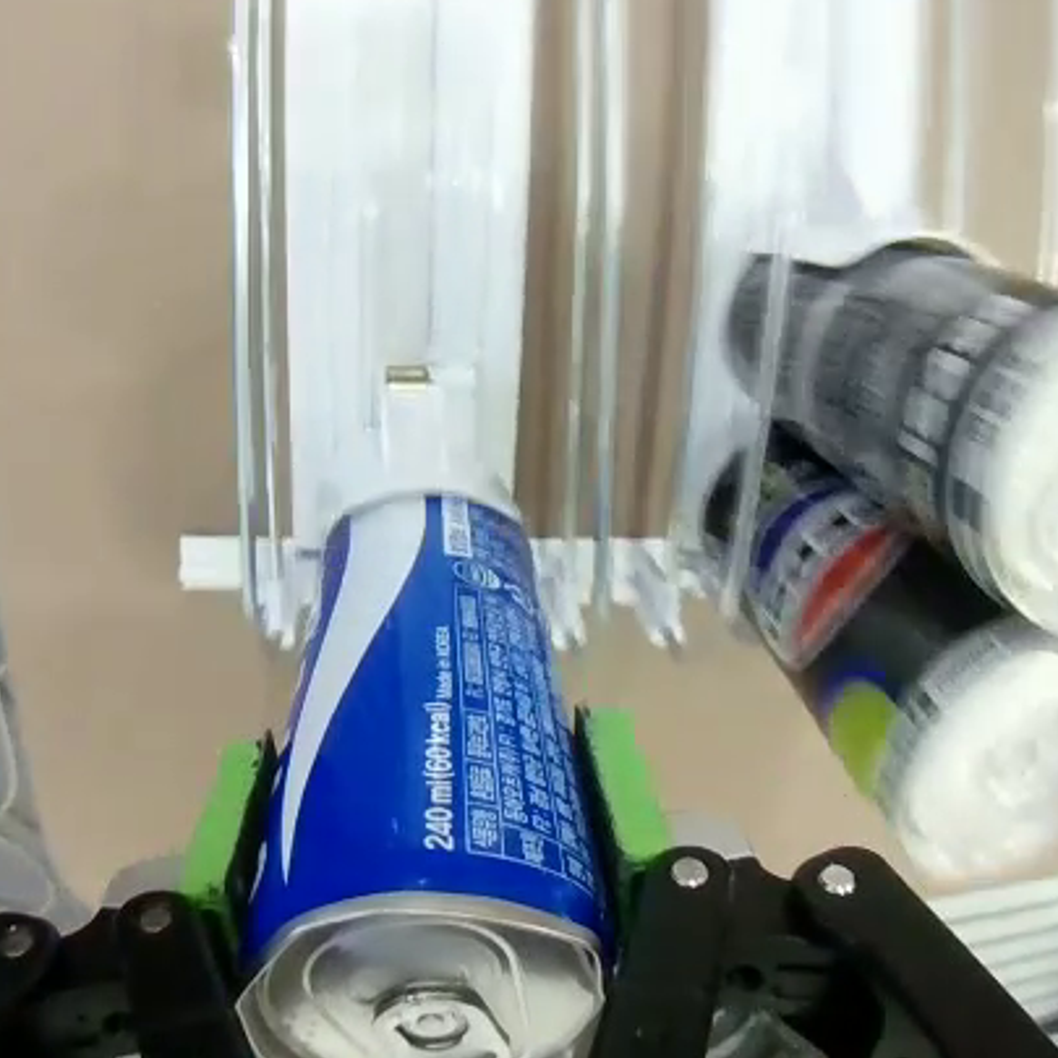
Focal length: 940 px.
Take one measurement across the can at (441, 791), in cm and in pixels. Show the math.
Physical span ≈ 4.1 cm
Endpoints: (275, 785), (580, 796)
Span in pixels = √((580 - 275)² + (796 - 785)²) = 305 px
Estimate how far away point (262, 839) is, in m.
0.12
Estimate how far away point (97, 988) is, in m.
0.09
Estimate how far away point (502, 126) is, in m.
0.24
